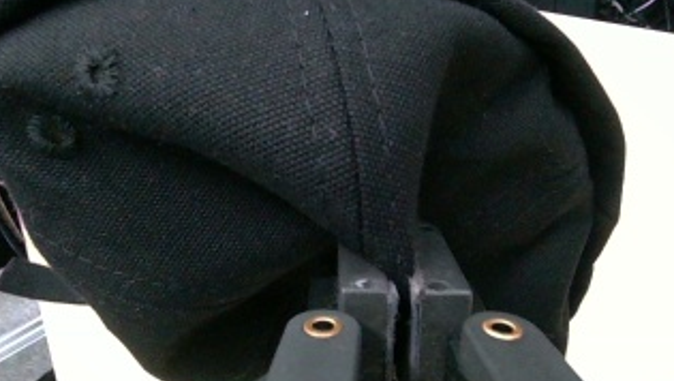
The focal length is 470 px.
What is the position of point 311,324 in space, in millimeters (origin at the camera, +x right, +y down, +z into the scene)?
(-4, 20, 69)

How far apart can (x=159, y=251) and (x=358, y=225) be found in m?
0.04

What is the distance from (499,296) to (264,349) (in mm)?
68

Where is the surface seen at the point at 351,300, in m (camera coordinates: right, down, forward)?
(0.002, 0.018, 0.075)

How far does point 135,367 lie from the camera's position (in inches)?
11.41

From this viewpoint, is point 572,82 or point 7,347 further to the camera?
point 7,347

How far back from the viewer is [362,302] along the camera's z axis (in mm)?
75

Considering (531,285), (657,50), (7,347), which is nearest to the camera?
(531,285)

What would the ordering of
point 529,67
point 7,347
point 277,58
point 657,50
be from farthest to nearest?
point 7,347 → point 657,50 → point 529,67 → point 277,58

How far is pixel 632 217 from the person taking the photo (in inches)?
11.73

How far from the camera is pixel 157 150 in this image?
0.08 metres

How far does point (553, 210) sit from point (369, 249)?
0.206ft

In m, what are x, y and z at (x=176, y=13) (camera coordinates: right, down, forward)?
(-0.027, -0.029, 0.079)

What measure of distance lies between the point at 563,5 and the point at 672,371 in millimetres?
1368

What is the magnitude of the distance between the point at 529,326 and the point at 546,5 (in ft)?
5.05

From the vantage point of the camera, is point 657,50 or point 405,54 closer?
point 405,54

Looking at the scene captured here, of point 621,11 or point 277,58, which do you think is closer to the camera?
point 277,58

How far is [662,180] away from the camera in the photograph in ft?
1.04

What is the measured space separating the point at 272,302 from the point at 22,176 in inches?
2.17

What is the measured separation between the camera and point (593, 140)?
0.12 metres

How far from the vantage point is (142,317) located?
91 mm

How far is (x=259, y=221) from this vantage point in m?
0.09

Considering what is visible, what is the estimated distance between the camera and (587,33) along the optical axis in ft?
1.65
